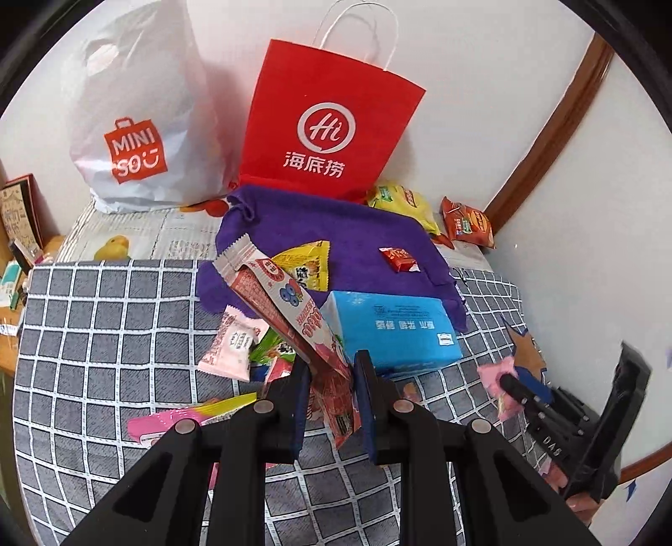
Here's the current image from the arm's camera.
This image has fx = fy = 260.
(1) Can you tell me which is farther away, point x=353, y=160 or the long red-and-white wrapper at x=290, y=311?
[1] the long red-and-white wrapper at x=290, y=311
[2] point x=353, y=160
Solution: 2
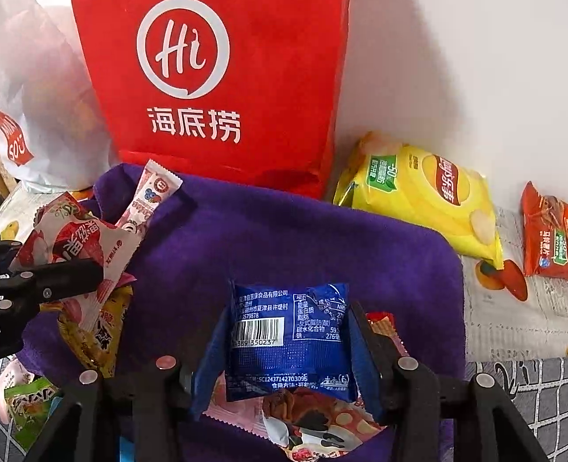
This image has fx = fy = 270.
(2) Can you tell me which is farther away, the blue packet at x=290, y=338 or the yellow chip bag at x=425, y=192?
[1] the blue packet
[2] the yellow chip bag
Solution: 2
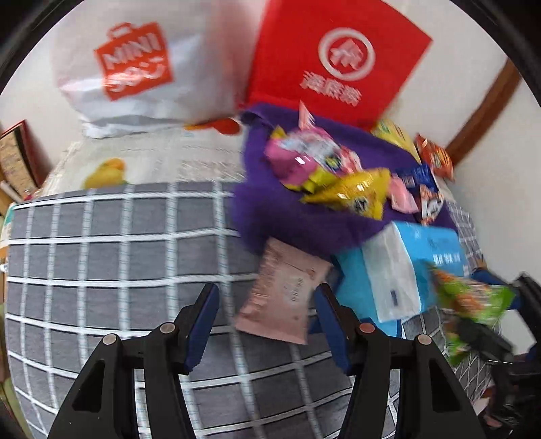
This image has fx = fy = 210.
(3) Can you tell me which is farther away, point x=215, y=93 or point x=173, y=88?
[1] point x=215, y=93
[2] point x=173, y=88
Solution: 1
